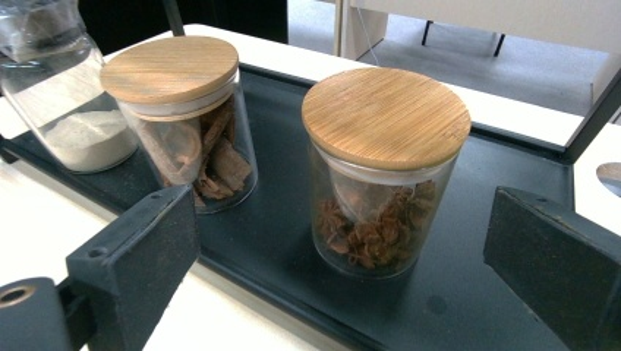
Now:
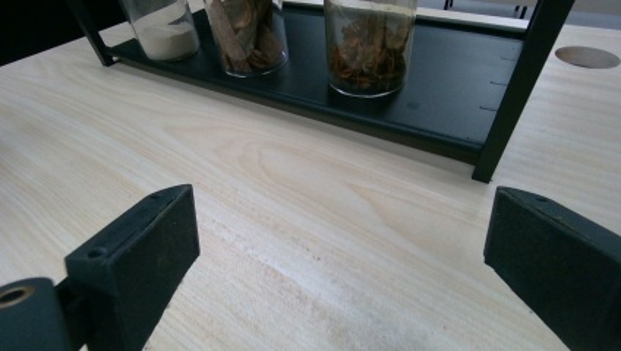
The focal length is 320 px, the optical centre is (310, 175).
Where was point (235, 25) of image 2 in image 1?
[176, 159]
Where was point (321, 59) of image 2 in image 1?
[303, 182]
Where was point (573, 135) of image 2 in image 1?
out of view
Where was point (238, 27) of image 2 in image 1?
[180, 161]
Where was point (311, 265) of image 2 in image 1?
out of view
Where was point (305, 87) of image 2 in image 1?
[279, 244]
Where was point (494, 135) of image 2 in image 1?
out of view
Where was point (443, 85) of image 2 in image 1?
[473, 255]
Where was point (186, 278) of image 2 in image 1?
out of view
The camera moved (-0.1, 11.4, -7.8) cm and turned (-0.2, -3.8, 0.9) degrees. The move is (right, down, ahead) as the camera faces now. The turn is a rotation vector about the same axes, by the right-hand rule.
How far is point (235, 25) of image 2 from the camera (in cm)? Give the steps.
Same point in image 1: (176, 159)
Lens distortion: small
With the camera's turn undone = (176, 159) rotated by (0.2, 3.8, -0.9) degrees = (200, 160)
Shift in y = 160 - 25 = 135 px
Pixels from centre = 160 - 175 = -15 px
Depth = (focal length × move down - pixels from centre × move ahead) / shift = (320 × 11.4 - (-15) × (-7.8)) / 135 = (3648 - 117) / 135 = 3531 / 135 = 26.2 cm
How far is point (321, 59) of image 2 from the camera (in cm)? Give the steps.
Same point in image 1: (303, 182)
Lens distortion: small
With the camera's turn undone = (303, 182) rotated by (0.2, 3.8, -0.9) degrees = (324, 181)
Shift in y = 181 - 59 = 122 px
Pixels from centre = 181 - 175 = 6 px
Depth = (focal length × move down - pixels from centre × move ahead) / shift = (320 × 11.4 - 6 × (-7.8)) / 122 = (3648 - (-46.8)) / 122 = 3694.8 / 122 = 30.3 cm
